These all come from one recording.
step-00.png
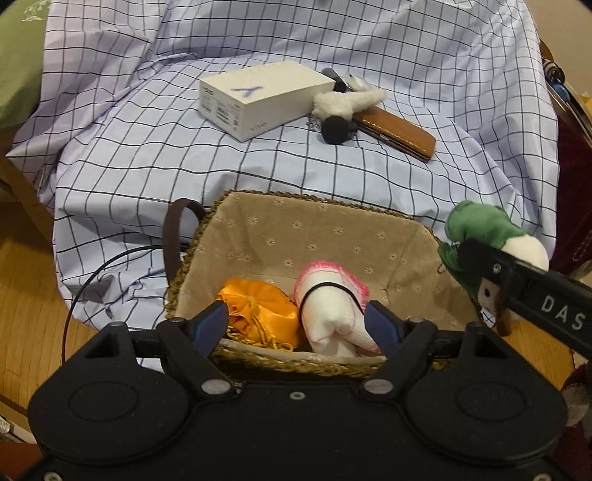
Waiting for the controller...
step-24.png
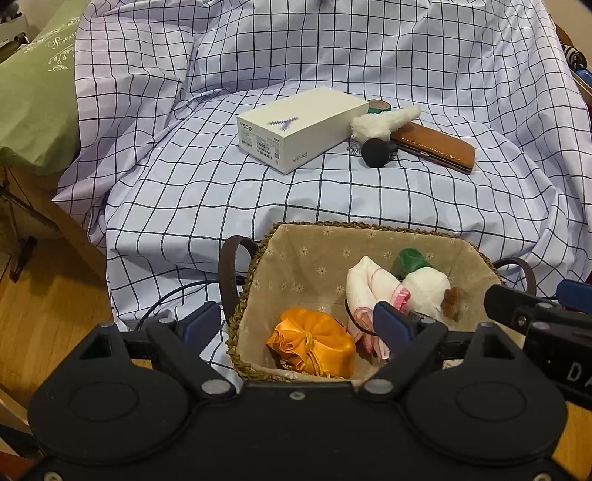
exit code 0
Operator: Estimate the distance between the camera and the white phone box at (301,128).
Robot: Roughly 11.9 inches from the viewpoint.
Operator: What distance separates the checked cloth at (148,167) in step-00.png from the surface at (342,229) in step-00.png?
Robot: Approximately 8.9 inches.
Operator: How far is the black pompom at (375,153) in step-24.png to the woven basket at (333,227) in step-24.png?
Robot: Approximately 4.8 inches.
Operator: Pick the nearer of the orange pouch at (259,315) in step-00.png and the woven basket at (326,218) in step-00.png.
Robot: The orange pouch, I think.
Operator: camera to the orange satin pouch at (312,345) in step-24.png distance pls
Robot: That's 7.7 inches.
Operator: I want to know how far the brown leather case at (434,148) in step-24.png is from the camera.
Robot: Somewhere near 13.5 inches.
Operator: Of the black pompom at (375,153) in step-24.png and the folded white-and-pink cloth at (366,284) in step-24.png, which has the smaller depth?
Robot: Pretty sure it's the folded white-and-pink cloth.
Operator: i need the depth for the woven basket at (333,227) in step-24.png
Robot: Roughly 11.2 inches.
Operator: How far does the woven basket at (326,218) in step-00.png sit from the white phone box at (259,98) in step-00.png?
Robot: That's roughly 6.1 inches.
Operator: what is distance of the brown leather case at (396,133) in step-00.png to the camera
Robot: 14.1 inches from the camera.
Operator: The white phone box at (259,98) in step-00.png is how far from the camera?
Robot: That's 11.0 inches.
